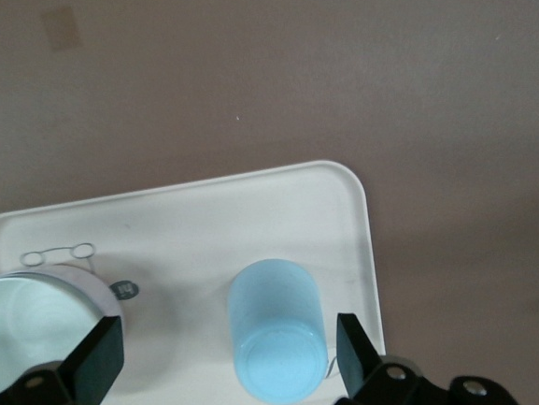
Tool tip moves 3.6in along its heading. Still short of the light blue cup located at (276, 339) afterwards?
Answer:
no
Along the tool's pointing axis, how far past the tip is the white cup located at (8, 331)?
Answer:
Roughly 0.105m ahead of the tips.
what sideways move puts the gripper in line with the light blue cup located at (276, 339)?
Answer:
Roughly 0.023m right for the light blue cup located at (276, 339).
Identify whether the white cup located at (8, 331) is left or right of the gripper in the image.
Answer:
Confirmed: left.
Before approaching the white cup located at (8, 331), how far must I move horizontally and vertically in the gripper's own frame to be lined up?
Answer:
The alignment correction needed for the white cup located at (8, 331) in the gripper's frame is 0.178m left and 0.060m down.
